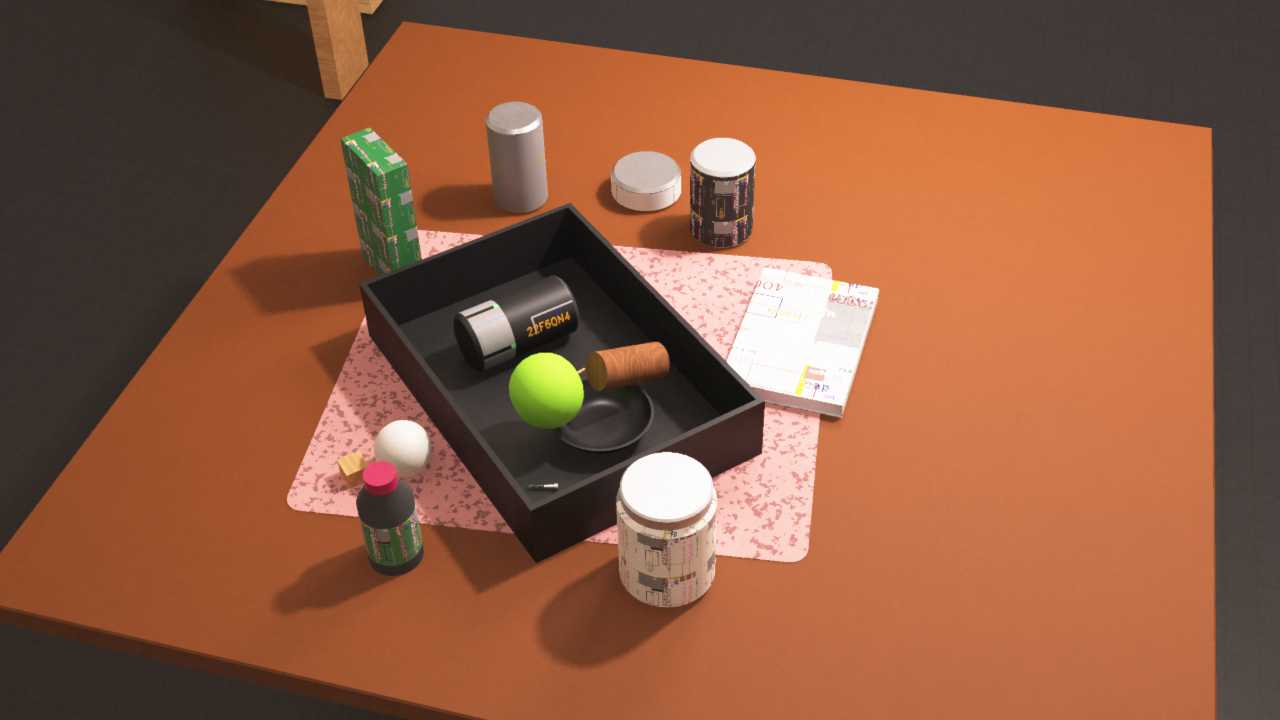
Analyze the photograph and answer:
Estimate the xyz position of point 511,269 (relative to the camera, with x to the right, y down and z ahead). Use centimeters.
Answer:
(-14.6, -10.3, 167.0)

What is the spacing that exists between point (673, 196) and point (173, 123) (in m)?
1.621

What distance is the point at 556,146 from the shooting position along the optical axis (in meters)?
1.880

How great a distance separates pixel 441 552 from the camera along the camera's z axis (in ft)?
4.583

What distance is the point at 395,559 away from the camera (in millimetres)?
1361

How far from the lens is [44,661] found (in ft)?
6.728

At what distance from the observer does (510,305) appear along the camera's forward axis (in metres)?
1.549

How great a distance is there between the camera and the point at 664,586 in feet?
4.316

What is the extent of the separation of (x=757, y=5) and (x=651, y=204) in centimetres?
169.4

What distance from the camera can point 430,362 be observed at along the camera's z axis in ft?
5.195

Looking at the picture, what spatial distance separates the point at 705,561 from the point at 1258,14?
2523 millimetres

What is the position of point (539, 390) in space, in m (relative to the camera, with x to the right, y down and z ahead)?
(-0.097, 0.029, 1.422)

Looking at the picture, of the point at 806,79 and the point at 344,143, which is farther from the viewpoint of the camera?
the point at 806,79

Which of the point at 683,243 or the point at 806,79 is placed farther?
the point at 806,79

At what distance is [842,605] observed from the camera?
1.343 metres

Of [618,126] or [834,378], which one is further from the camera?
[618,126]

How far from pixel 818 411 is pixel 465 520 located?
1.249 feet
